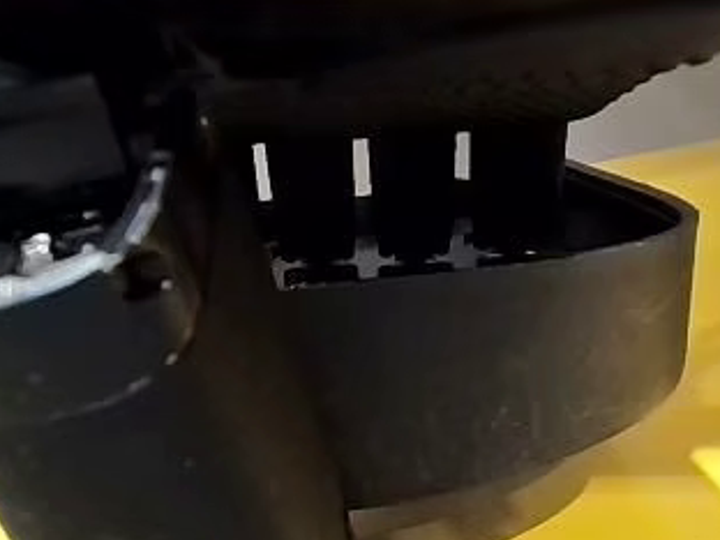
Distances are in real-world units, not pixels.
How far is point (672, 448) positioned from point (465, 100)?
9.9 centimetres

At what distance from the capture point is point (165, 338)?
5.0 centimetres

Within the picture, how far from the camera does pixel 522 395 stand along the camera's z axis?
0.083m

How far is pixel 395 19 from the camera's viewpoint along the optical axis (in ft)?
0.185

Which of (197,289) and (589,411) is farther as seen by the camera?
(589,411)

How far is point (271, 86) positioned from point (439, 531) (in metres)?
0.099

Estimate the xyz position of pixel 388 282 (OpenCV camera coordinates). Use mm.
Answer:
(3, 1, 74)

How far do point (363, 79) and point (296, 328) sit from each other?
0.080 feet

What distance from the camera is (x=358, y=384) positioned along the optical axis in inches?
2.95

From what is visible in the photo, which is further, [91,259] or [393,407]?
[393,407]

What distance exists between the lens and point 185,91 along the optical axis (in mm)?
59

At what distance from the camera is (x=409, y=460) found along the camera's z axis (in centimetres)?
8.0

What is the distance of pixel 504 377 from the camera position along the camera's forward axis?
81mm

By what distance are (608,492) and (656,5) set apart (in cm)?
10.5

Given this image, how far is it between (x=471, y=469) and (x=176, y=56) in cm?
5.6

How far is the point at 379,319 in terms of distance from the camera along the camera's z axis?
7.4cm

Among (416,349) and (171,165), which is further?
(416,349)

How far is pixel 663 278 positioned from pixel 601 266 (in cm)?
1.3

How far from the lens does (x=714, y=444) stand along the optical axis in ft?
0.455

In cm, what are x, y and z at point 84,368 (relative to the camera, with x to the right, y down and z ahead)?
(-2.0, 0.7, 4.9)

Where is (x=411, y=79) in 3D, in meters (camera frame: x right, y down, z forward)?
(0.005, -0.017, 0.065)
